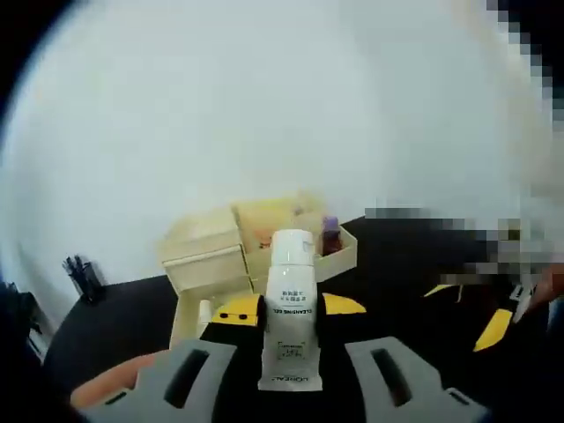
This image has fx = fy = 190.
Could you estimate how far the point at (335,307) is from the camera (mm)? 85 mm.
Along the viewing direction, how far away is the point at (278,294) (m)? 0.100 m.
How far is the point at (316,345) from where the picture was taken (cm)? 8.8 cm.
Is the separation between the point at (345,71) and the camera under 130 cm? Yes.
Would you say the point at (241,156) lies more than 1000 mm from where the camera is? No.
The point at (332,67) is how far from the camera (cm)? 49.2 cm.
